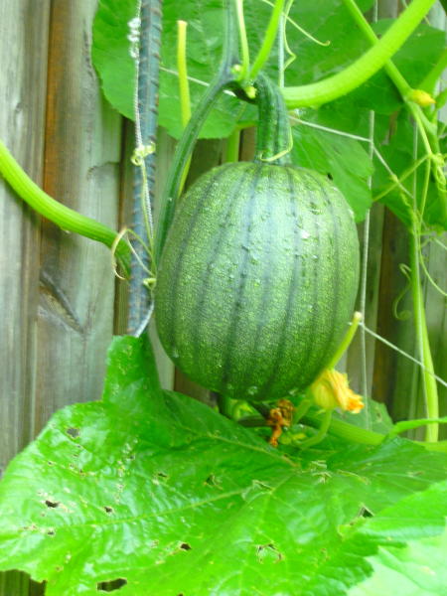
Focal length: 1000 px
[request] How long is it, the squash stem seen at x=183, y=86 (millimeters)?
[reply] 138 millimeters.
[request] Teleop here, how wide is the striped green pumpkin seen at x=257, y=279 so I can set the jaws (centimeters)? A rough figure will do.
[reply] Close to 17 centimeters.
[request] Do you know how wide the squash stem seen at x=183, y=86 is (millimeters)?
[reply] Looks like 8 millimeters.
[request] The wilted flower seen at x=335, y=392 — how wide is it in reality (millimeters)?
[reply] About 32 millimeters.
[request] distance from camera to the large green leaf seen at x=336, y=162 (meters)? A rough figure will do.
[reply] The large green leaf seen at x=336, y=162 sits about 0.99 meters away.
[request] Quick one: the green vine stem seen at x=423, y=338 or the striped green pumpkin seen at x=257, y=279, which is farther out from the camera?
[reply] the green vine stem
